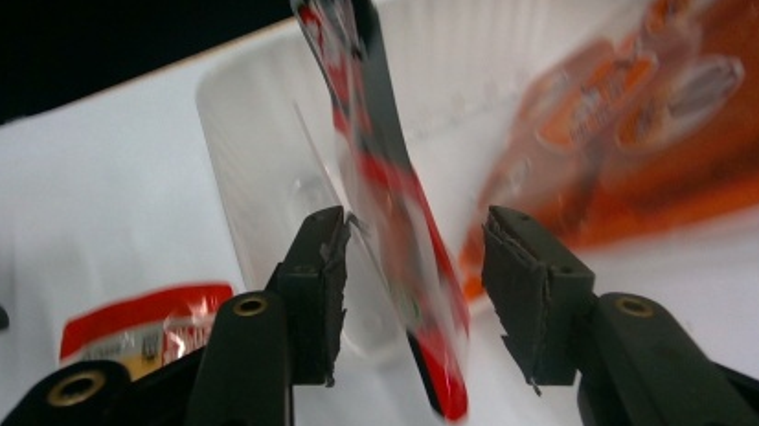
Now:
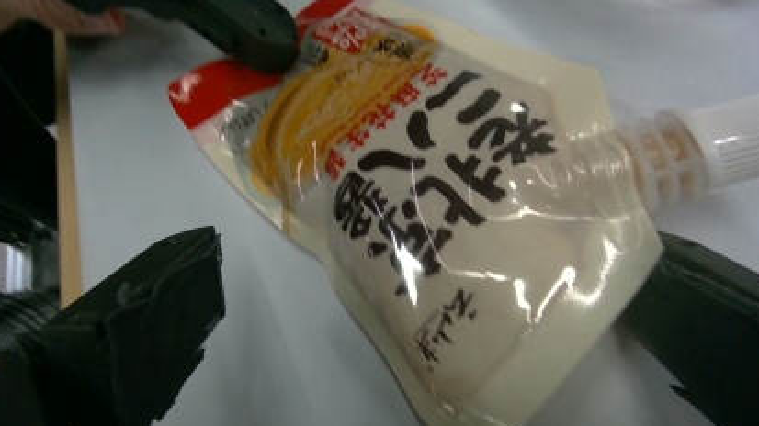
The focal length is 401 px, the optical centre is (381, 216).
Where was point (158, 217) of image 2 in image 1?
out of view
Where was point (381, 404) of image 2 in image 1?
out of view
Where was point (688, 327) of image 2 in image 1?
on the gripper
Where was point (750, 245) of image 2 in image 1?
out of view
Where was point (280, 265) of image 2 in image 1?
out of view
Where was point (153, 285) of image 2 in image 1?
on the gripper
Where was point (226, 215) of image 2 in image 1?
out of view
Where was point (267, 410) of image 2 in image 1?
out of view
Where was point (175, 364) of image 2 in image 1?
on the gripper
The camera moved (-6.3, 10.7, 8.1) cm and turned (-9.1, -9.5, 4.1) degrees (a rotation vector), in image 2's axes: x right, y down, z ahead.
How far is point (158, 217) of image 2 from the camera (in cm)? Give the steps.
Same point in image 1: out of view, so can't triangulate
Depth by eye ≈ 15.0 cm
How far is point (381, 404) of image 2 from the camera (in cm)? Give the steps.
Same point in image 1: out of view, so can't triangulate
Depth by eye ≈ 10.4 cm
